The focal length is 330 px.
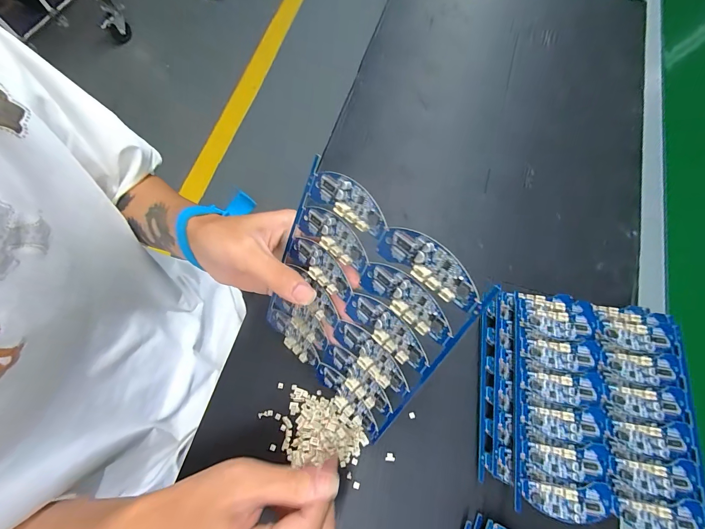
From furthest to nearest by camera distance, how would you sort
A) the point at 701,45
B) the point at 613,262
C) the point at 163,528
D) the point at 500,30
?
the point at 701,45 → the point at 500,30 → the point at 613,262 → the point at 163,528

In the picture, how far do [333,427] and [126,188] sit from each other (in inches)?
12.43

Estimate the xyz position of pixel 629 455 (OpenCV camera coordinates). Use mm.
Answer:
(211, 145, 251)

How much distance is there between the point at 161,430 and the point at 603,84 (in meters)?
0.684

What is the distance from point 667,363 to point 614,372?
0.044 metres

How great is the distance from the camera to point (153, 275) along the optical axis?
38.5cm

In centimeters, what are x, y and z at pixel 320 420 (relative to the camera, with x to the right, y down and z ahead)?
(-2.9, 14.1, 29.8)

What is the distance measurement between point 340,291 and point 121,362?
296mm

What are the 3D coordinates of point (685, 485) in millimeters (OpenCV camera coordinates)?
(246, 163, 243)

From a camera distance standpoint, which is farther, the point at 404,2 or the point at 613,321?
the point at 404,2

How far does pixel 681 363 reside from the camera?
0.894 ft

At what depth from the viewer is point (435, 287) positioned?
0.577 ft

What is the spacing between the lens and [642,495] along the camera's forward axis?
9.58 inches

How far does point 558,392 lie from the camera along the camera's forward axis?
0.264 meters

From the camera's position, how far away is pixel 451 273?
17.2cm

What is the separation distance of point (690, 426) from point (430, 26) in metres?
0.536

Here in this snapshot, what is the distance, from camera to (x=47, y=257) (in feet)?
0.835

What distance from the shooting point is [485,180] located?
385 mm

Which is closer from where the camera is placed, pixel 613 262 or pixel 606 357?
pixel 606 357

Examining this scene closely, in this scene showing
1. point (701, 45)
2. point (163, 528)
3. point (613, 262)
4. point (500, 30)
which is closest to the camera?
point (163, 528)

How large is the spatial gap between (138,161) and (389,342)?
309 mm

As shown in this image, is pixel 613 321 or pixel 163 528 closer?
pixel 163 528

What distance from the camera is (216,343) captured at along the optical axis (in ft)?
1.511
